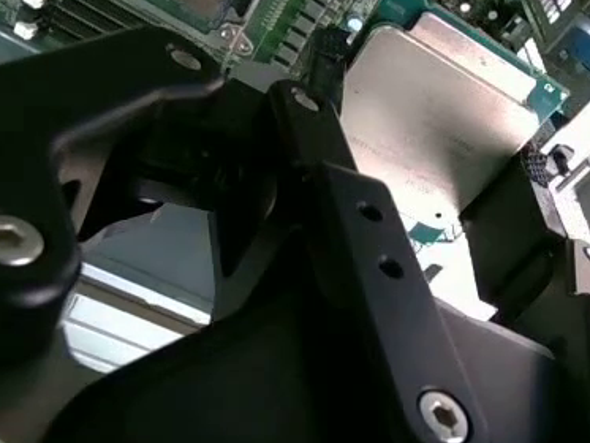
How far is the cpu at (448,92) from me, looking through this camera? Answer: 146 millimetres
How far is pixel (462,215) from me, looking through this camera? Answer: 167 millimetres
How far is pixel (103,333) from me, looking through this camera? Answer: 602 millimetres
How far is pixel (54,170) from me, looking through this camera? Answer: 79 millimetres
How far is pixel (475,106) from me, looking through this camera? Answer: 147 millimetres
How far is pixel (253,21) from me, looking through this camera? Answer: 362 millimetres
